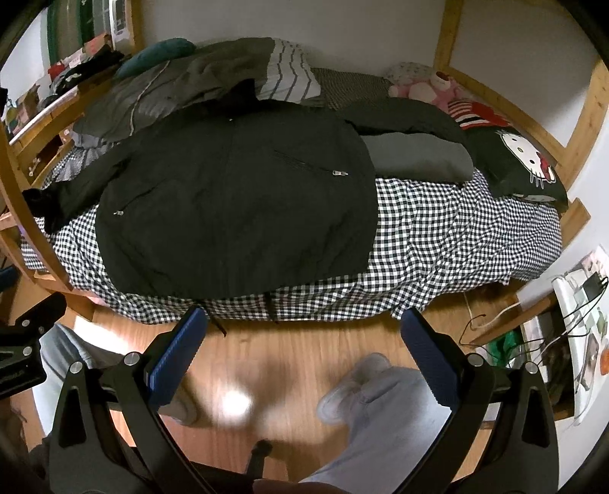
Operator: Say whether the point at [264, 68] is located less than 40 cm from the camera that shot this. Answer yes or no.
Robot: no
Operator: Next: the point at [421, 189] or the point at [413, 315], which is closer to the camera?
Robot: the point at [413, 315]
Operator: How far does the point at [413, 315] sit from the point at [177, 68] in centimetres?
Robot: 116.3 cm
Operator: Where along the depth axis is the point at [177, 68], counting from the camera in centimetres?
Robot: 68.8 cm
